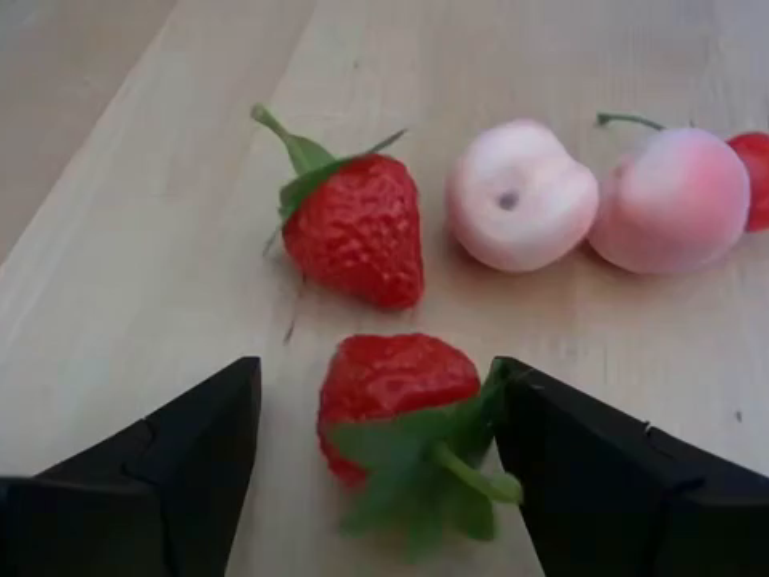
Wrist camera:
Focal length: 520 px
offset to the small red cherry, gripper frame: 9.8 cm to the right, 4.0 cm up, 3.0 cm forward
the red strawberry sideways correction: 0.3 cm to the right
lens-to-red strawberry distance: 9.0 cm
